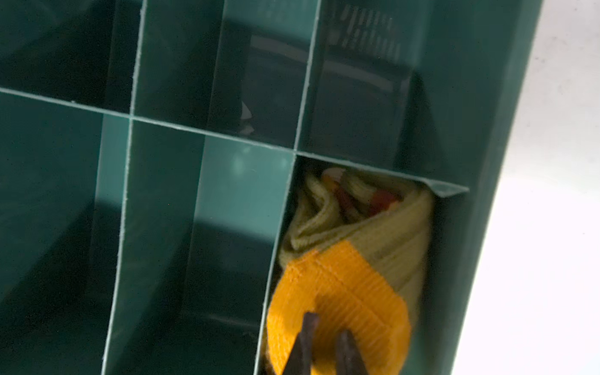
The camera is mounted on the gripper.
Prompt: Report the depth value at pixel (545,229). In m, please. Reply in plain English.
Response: The estimated depth of pixel (545,229) from the camera is 0.165 meters.

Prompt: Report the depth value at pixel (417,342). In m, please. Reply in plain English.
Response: The estimated depth of pixel (417,342) from the camera is 0.106 meters.

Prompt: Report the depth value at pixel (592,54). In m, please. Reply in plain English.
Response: The estimated depth of pixel (592,54) from the camera is 0.150 meters.

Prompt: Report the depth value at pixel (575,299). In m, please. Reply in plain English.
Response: The estimated depth of pixel (575,299) from the camera is 0.168 meters.

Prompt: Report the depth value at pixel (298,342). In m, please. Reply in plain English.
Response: The estimated depth of pixel (298,342) from the camera is 0.085 meters.

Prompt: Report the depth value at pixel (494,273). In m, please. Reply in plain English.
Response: The estimated depth of pixel (494,273) from the camera is 0.171 meters.

